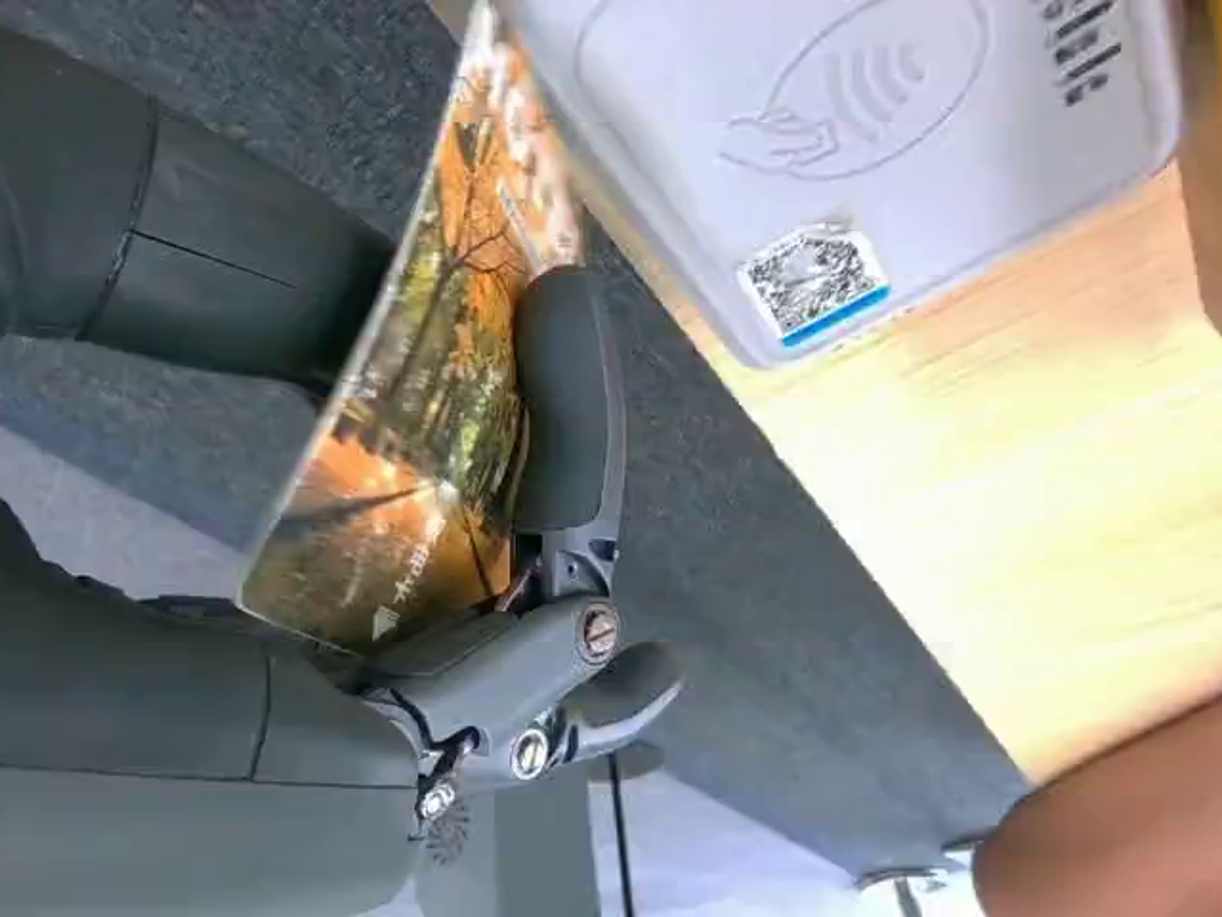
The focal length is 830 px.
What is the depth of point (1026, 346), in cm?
21.0
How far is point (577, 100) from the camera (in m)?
0.13
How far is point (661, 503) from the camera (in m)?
1.48
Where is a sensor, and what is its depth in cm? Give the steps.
Pixel: (846, 134)
Opposite edges: (585, 183), (1135, 183)
Size in pixels = 1135 − 585 = 550 px
Physical size ≈ 9.6 cm
Distance = focal length × physical size ÷ size in pixels = 830 × 9.6 ÷ 550 = 14.5 cm
